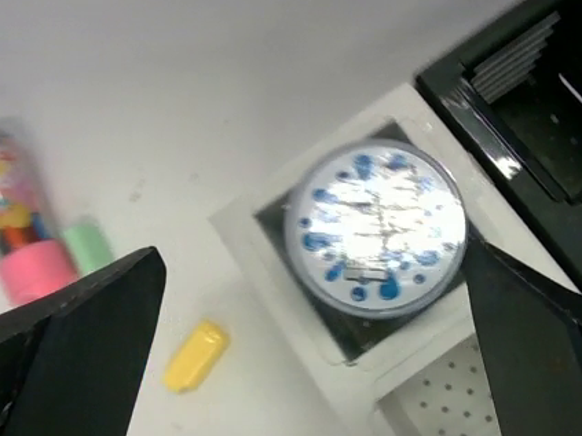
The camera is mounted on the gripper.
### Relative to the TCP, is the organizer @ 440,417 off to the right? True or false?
true

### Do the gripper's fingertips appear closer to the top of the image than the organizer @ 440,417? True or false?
true

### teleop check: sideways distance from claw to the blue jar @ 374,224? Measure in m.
right 0.020 metres

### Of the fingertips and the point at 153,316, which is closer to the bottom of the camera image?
the point at 153,316

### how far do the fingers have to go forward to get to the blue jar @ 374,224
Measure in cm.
approximately 3.1 centimetres

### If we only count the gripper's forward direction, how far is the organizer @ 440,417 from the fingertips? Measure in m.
approximately 0.016 metres

